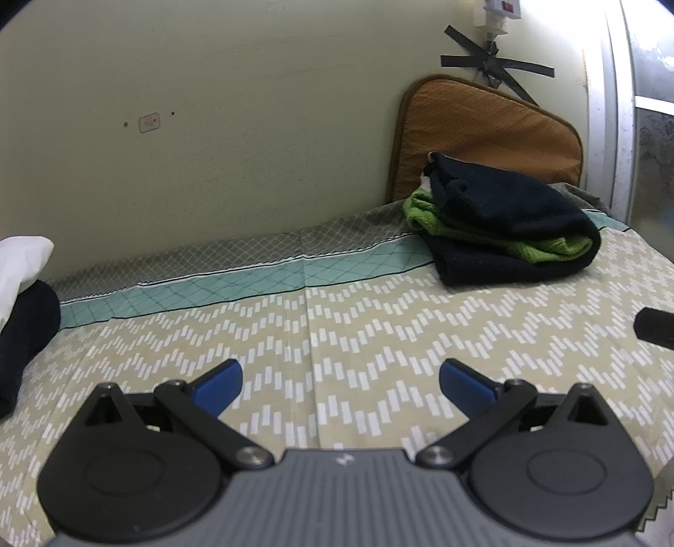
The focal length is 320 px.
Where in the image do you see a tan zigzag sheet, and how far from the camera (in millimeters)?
[379, 328], 236 millimeters

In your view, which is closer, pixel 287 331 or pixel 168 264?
pixel 287 331

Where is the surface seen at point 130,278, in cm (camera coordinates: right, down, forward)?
(-30.1, -2.5, 38.0)

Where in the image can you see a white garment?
(21,261)

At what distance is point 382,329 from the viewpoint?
23.6 centimetres

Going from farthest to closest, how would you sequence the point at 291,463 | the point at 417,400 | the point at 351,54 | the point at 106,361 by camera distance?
the point at 351,54 → the point at 106,361 → the point at 417,400 → the point at 291,463

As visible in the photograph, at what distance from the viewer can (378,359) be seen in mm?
205

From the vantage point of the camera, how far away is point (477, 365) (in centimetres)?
18.6

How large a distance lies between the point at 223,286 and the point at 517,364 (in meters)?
0.291

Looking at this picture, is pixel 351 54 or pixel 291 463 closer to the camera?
pixel 291 463

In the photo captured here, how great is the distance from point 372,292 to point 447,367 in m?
0.169

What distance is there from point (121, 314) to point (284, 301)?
19.7 centimetres

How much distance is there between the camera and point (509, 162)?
1.310 ft

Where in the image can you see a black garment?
(23,332)

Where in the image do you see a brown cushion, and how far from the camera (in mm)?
(489, 131), 374 mm

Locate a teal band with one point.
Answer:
(210,285)

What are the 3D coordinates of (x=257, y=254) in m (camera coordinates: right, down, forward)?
(-0.109, -0.053, 0.396)

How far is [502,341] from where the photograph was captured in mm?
202

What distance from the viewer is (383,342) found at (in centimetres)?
22.1

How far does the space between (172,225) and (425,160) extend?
1.177 ft

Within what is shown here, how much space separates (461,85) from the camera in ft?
1.119

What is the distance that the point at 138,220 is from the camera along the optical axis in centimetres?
37.6
